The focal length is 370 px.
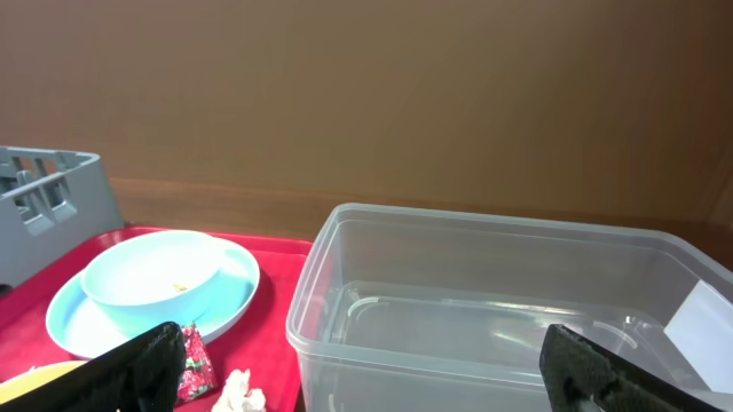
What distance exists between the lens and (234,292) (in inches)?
14.76

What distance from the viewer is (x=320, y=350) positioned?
20.5cm

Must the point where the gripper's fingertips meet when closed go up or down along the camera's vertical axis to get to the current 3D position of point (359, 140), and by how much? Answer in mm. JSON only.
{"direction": "up", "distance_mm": 137}

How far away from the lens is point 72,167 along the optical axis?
0.47m

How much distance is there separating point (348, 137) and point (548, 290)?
36.1 centimetres

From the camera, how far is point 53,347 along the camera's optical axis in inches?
12.39

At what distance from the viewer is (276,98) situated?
57.7 cm

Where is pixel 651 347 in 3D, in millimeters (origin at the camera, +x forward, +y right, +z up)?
(326, 255, -127)

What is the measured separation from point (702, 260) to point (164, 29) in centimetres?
69.3

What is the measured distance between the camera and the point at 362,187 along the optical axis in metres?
0.63

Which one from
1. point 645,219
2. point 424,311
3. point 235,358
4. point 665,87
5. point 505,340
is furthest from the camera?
point 645,219

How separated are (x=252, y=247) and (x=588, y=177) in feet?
1.69

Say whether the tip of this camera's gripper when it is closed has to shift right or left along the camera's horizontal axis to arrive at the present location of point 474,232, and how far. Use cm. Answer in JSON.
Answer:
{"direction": "right", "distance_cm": 10.4}

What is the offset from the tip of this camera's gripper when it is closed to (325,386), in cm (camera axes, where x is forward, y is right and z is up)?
(13.0, -2.2, -7.6)

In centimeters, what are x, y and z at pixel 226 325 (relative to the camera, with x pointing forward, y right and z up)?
(32.0, -11.8, -10.5)

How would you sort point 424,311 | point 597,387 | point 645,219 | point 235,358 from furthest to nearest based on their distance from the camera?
point 645,219 > point 424,311 > point 235,358 > point 597,387

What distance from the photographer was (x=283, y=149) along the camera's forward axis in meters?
0.61

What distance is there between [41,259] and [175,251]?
0.14 meters

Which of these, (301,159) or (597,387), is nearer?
(597,387)

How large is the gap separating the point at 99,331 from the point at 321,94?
1.337ft

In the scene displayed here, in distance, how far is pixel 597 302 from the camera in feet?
1.19

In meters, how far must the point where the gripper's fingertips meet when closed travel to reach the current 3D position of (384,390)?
0.14

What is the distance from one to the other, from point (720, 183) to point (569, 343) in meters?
0.70

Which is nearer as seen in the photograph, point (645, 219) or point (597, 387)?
point (597, 387)

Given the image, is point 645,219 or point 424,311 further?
point 645,219

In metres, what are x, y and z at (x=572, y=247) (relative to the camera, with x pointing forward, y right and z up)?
(0.341, 0.193, -0.040)

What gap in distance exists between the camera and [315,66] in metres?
0.55
